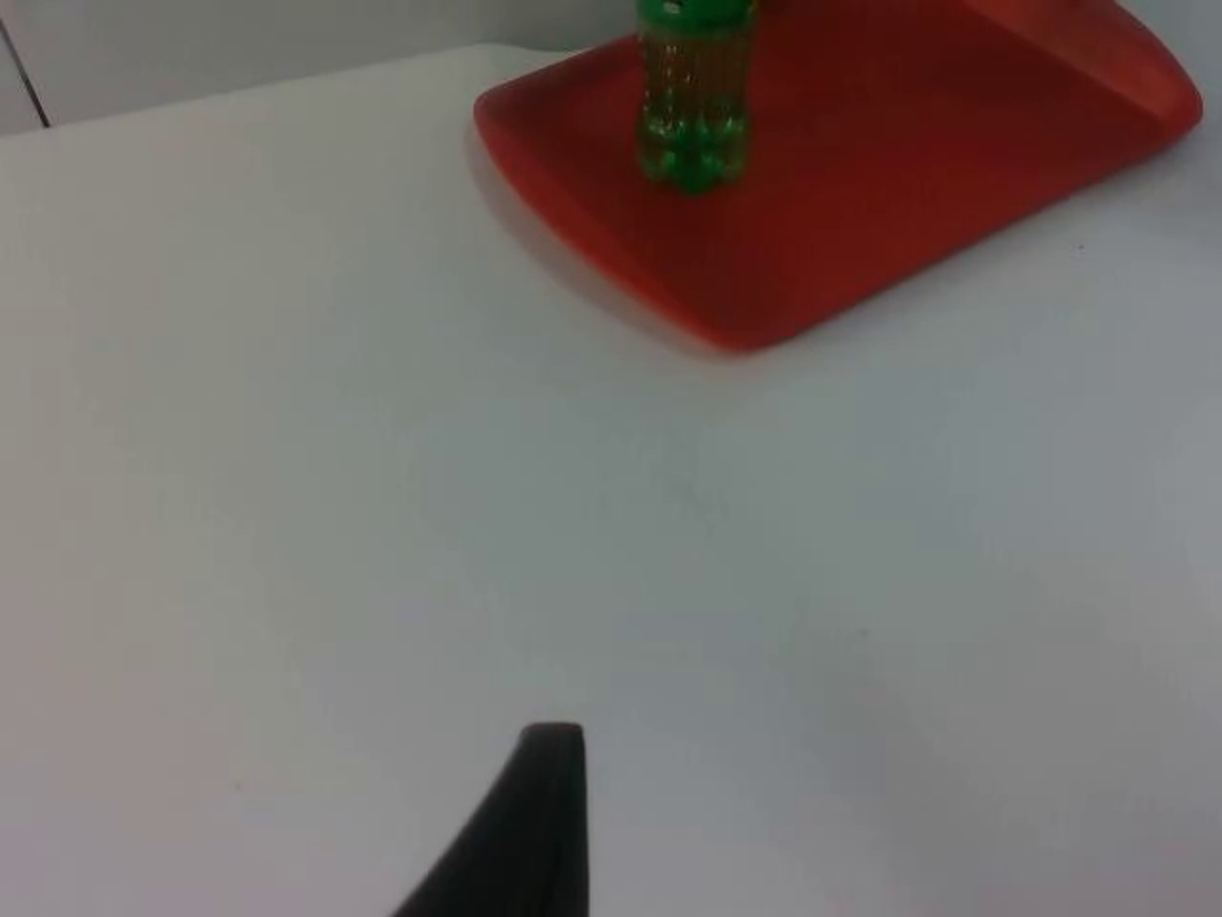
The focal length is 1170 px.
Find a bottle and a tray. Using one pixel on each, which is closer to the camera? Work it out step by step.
Bottle: at (694, 125), depth ≈ 60.9 cm
Tray: at (919, 123), depth ≈ 67.7 cm
Depths: 60.9 < 67.7
Answer: bottle
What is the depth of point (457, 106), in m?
0.702
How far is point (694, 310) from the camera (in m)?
0.560
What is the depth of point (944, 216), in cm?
62.2
